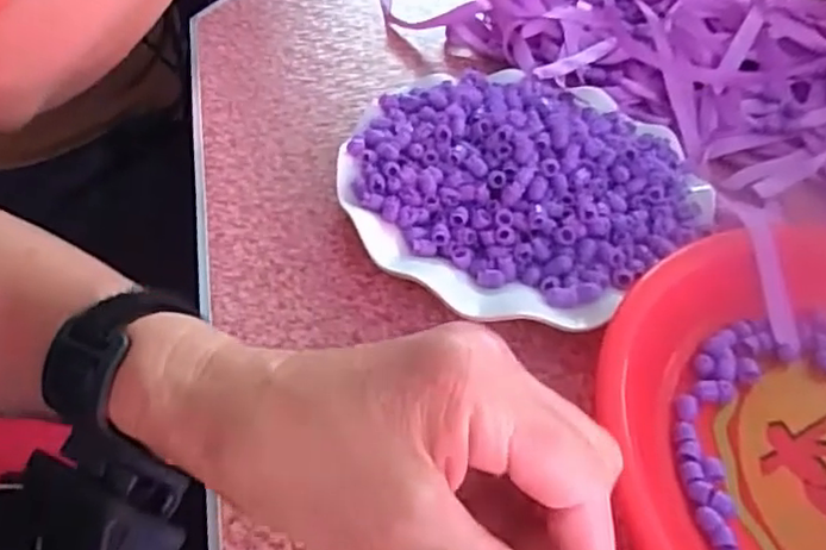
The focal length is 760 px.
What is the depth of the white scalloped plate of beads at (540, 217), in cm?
39.2
